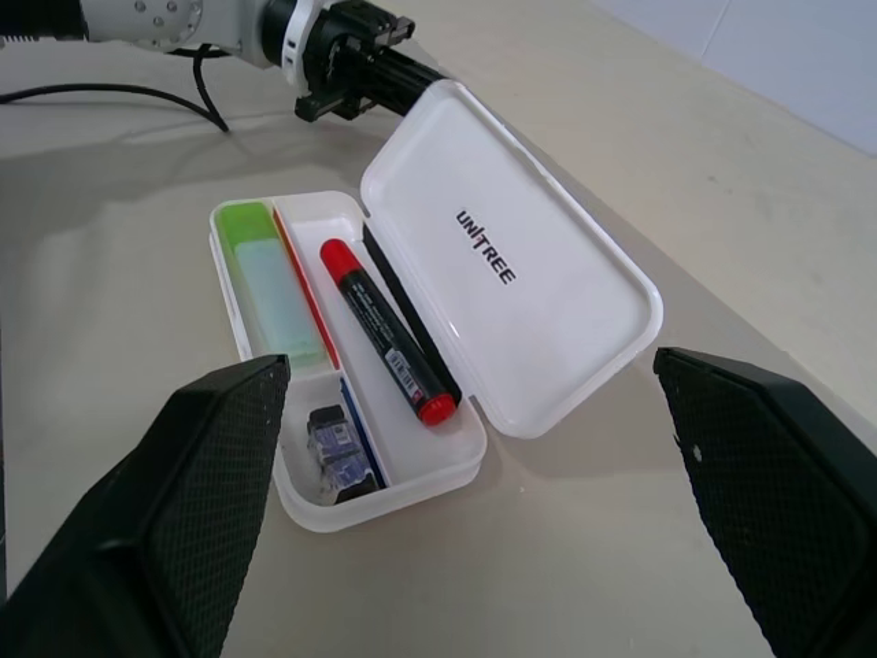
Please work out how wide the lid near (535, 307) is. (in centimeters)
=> 9.2 cm
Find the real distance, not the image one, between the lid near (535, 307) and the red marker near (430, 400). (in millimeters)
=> 60 mm
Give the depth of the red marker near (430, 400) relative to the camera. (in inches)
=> 9.3 in
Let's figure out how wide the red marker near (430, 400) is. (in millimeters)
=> 16 mm
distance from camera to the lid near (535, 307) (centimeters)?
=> 23.2 cm
